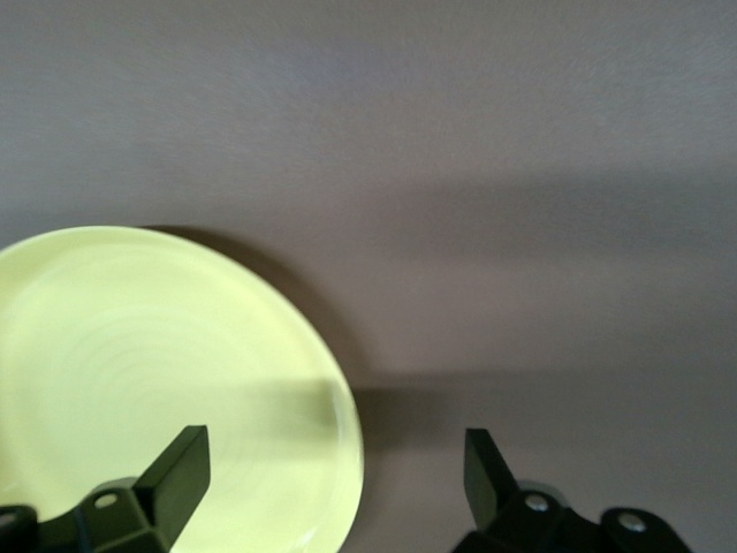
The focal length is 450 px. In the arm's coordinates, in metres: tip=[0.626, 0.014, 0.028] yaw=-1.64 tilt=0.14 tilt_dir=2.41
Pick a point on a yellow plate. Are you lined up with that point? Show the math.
Yellow plate: pixel (139, 336)
Spot straight below the gripper: (346, 421)
Error right in the image ≈ -0.085 m
Error up in the image ≈ 0.031 m
Image right, in the arm's axes = (cos(yaw), sin(yaw)) = (cos(-1.64), sin(-1.64)) = (-0.069, -0.998)
Image up, in the arm's axes = (-sin(yaw), cos(yaw)) = (0.998, -0.069)
Move = error right * image right + error up * image up = -0.085 * (-0.069, -0.998) + 0.031 * (0.998, -0.069) = (0.037, 0.083) m
New position = tip + move = (0.626, 0.014) + (0.037, 0.083) = (0.663, 0.097) m
Length of the move = sqrt(0.037^2 + 0.083^2) = 0.091 m
Lined up (within 0.02 m)? 0.091 >= 0.02, so no
